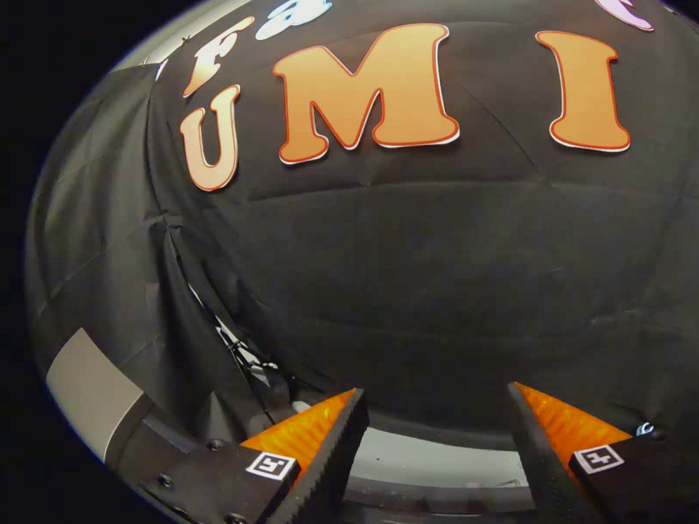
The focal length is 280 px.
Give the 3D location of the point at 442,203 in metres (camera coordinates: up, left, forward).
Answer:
(0.118, -0.156, 0.459)

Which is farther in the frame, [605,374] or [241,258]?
[241,258]

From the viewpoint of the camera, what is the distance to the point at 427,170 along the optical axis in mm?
447

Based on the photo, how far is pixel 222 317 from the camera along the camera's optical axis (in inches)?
36.54

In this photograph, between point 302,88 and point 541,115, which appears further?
point 302,88

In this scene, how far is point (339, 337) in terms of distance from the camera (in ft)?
2.34

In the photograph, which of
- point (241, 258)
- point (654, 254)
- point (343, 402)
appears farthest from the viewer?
point (241, 258)

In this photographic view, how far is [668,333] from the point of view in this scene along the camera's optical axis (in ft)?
0.95

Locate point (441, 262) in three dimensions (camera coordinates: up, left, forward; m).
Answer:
(-0.001, -0.170, 0.503)

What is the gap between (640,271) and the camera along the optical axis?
0.31 m

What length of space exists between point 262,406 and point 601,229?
1.10 meters

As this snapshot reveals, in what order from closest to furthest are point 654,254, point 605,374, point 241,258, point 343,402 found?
point 343,402 → point 654,254 → point 605,374 → point 241,258

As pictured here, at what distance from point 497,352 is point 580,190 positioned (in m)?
0.43

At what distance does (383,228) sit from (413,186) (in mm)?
108

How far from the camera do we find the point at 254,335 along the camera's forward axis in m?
0.98

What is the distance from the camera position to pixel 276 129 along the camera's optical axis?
1.779ft

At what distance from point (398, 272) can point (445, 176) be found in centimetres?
23.1

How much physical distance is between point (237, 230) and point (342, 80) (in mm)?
497

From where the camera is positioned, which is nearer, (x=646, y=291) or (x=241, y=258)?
(x=646, y=291)

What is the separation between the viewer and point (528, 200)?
38.6 centimetres

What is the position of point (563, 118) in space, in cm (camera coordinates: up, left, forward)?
(28.7, -32.0, 29.8)

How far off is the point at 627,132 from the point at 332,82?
560 mm

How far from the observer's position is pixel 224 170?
2.148 ft
